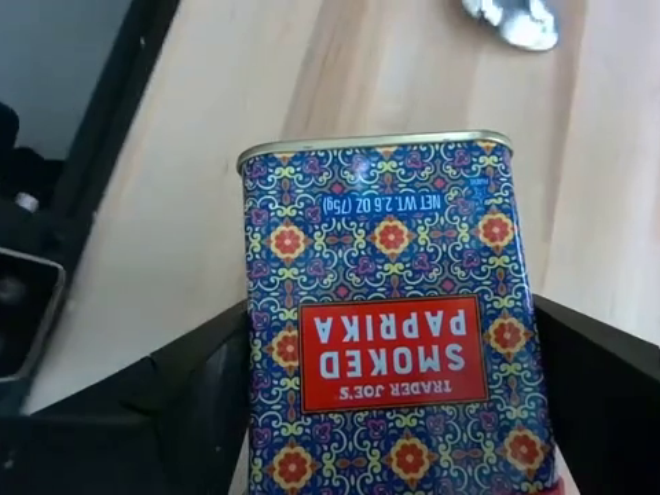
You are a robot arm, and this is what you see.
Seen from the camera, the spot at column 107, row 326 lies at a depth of 7.2 in.
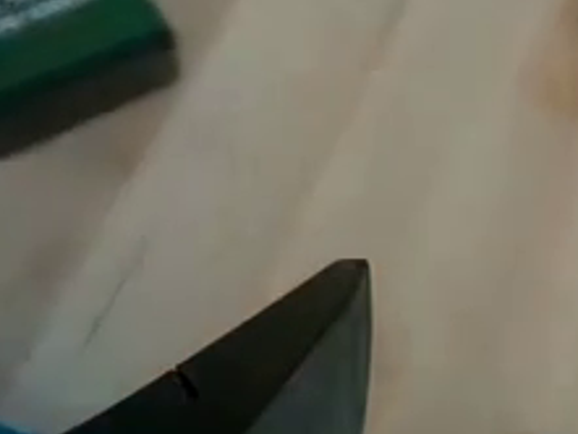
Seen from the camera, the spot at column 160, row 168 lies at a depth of 10.2 in.
